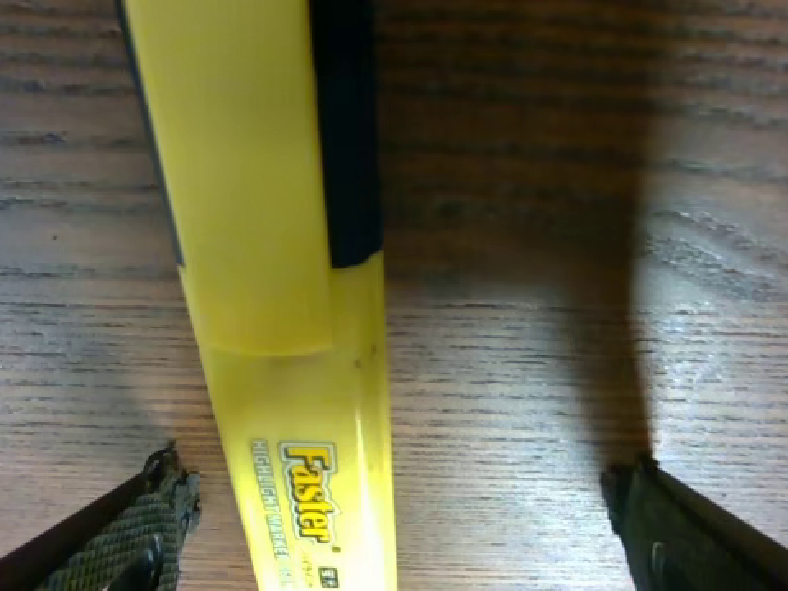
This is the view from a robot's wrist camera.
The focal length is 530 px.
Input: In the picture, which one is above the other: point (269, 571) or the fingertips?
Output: The fingertips.
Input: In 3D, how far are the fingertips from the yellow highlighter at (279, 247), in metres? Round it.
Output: 0.06 metres.
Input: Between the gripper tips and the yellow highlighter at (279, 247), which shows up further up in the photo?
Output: The yellow highlighter at (279, 247).
